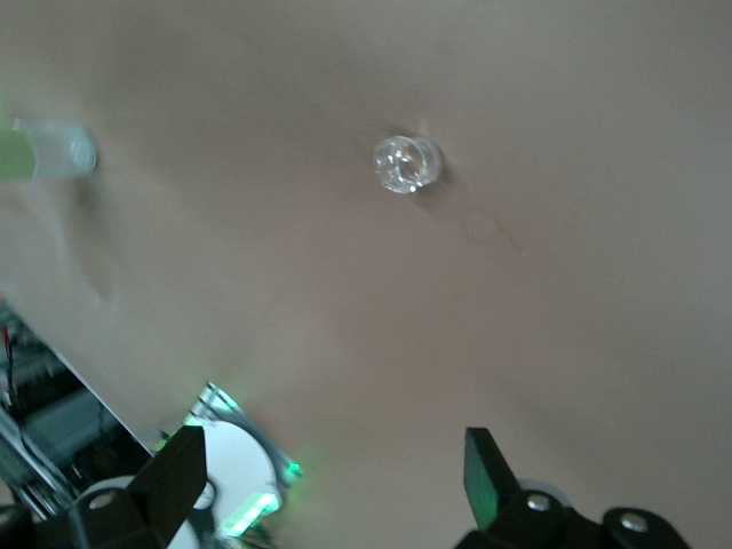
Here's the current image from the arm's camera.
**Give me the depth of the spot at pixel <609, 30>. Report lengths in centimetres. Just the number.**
34.2

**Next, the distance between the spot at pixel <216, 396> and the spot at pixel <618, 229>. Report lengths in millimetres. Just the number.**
586

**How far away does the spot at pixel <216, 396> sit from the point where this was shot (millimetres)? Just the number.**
680

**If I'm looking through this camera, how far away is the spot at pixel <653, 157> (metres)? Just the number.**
0.354

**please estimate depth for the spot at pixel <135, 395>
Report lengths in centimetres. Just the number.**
78.1

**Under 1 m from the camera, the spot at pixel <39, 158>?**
Yes

